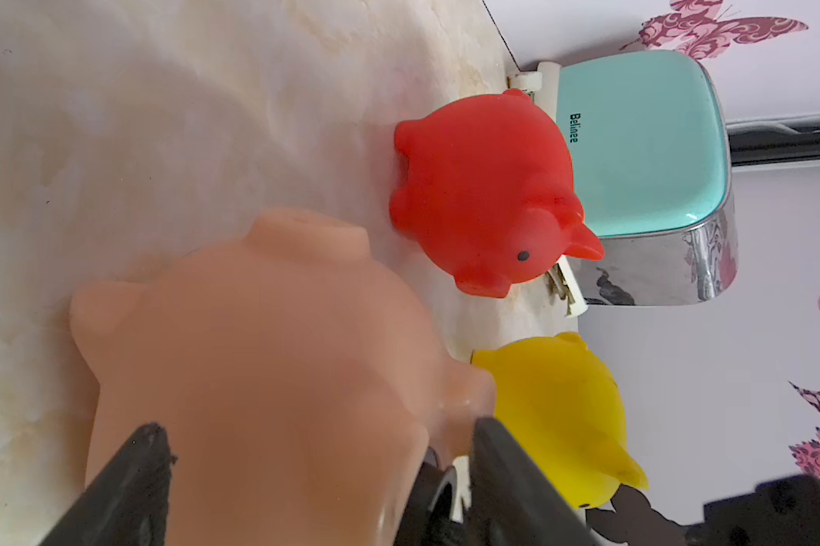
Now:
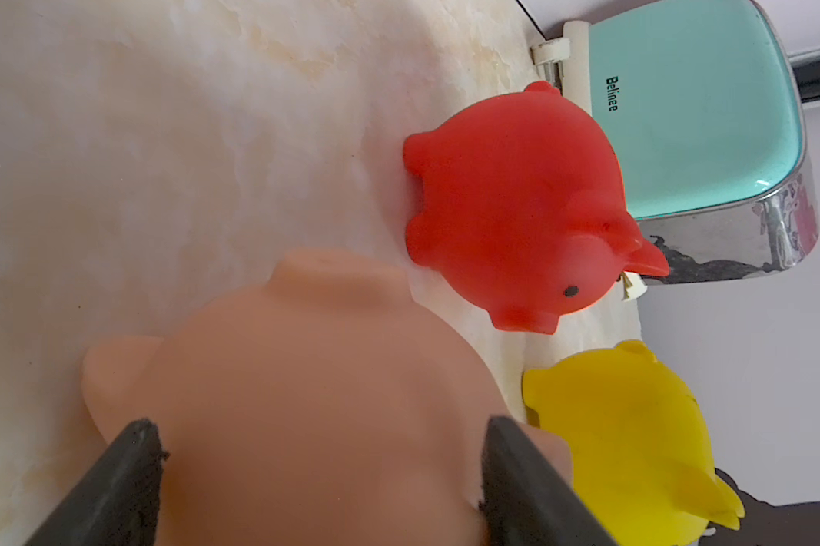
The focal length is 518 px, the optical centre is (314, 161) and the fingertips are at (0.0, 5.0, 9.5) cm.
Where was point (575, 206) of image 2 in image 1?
[532, 185]
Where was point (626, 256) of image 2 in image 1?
[570, 233]
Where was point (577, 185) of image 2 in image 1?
[535, 168]
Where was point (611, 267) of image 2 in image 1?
[557, 241]
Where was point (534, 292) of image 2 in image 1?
[492, 256]
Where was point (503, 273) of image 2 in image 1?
[467, 239]
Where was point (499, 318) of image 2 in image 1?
[461, 279]
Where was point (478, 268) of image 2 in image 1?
[446, 234]
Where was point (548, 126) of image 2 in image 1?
[515, 120]
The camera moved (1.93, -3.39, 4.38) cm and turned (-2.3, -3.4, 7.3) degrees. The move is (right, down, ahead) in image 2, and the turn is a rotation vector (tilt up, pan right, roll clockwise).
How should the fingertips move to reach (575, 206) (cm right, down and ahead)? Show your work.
Match in image 1: (532, 185)
Lens distortion: small
With the camera's turn undone = (532, 185) rotated by (2.3, 3.4, -7.3) degrees = (569, 134)
Shift in y = 134 - 206 = -72 px
Pixels from centre = 134 - 161 = -27 px
Depth = (focal length * move down - pixels from centre * move ahead) / shift = (518 * (-3.39) - (-27) * 4.38) / (-72) = (-1756.02 - (-118.26)) / (-72) = -1637.76 / (-72) = 22.7 cm
Right of the camera = (x - centre x) * depth / focal length = (575 - 314) * 22.7 / 518 = 11.4 cm
Down from the camera = (y - centre y) * depth / focal length = (206 - 161) * 22.7 / 518 = 2.0 cm
From the fingertips = (right, down, depth) - fingertips = (11.4, 2.0, 22.7) - (0.0, 5.0, 9.5) = (11.4, -3.0, 13.2) cm
Between the fingers? no
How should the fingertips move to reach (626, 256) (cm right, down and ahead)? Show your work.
Match in image 1: (570, 233)
Lens distortion: small
With the camera's turn undone = (570, 233) rotated by (2.3, 3.4, -7.3) degrees = (614, 178)
Shift in y = 178 - 256 = -78 px
Pixels from centre = 178 - 161 = 17 px
Depth = (focal length * move down - pixels from centre * move ahead) / shift = (518 * (-3.39) - 17 * 4.38) / (-78) = (-1756.02 - 74.46) / (-78) = -1830.48 / (-78) = 23.5 cm
Right of the camera: about 14.2 cm
Down from the camera: about 4.1 cm
From the fingertips = (right, down, depth) - fingertips = (14.2, 4.1, 23.5) - (0.0, 5.0, 9.5) = (14.2, -0.9, 14.0) cm
Between the fingers? no
